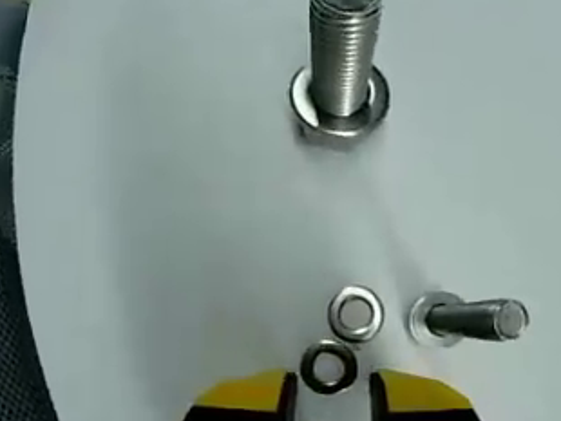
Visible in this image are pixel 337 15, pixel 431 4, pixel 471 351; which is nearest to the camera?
pixel 337 15

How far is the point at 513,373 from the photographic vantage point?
11.3 centimetres

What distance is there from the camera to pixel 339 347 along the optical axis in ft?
0.40

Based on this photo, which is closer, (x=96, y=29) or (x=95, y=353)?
(x=95, y=353)

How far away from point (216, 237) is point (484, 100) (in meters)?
0.12

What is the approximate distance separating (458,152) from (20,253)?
0.19 meters

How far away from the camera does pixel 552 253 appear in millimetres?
123

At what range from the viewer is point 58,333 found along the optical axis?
0.14 meters

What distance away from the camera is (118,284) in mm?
138

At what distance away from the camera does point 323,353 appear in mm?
122

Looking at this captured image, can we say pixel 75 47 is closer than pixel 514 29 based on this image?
No

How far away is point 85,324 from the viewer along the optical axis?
0.14 m

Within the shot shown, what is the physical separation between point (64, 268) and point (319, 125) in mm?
118

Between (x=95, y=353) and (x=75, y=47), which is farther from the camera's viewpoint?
(x=75, y=47)

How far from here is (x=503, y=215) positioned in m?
0.13

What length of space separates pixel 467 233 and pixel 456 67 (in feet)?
0.25

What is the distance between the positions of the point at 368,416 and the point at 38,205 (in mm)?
163

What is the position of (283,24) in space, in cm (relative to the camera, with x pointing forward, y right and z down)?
(16.4, 0.0, -8.6)

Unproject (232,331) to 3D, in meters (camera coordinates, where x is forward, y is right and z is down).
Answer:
(0.129, -0.017, 0.042)

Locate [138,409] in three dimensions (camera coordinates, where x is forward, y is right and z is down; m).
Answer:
(0.124, -0.055, 0.074)

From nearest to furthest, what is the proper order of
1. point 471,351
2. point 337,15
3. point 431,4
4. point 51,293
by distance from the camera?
point 337,15
point 471,351
point 51,293
point 431,4

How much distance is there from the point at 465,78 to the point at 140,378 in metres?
0.18

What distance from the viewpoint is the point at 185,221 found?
14.2 cm
